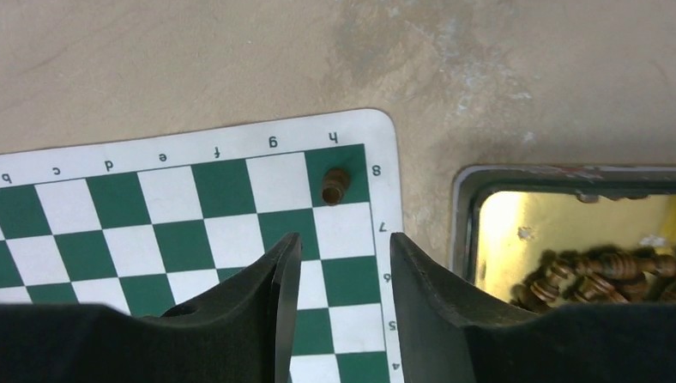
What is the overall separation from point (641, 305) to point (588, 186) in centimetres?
16.9

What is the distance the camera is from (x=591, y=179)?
180 mm

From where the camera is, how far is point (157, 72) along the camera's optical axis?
22.8 cm

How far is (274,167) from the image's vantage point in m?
0.236

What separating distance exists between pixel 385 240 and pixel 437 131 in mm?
76

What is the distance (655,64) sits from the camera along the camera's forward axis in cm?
20.1

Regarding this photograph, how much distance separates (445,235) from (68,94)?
0.833ft

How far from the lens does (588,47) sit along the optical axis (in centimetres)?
20.2

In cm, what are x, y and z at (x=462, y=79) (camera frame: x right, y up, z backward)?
(7.2, 6.4, -21.3)

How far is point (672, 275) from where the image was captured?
0.745ft

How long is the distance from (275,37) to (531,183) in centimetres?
15.9

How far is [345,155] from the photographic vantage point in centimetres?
23.0

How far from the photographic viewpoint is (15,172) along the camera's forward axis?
253 mm

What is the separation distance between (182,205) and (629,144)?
0.280m

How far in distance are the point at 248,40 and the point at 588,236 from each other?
239 millimetres

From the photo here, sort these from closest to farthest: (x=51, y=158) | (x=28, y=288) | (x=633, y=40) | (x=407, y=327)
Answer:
(x=407, y=327), (x=633, y=40), (x=51, y=158), (x=28, y=288)

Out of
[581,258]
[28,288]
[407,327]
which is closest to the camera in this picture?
[407,327]

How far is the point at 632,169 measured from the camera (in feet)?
0.674

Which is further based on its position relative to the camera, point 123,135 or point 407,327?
point 123,135

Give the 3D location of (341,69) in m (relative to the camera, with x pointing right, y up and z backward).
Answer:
(0.002, 0.071, -0.218)

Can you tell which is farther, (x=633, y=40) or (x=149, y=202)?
(x=149, y=202)

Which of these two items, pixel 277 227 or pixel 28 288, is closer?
pixel 277 227

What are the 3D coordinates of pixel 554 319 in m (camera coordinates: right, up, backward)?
(0.022, -0.013, -0.036)
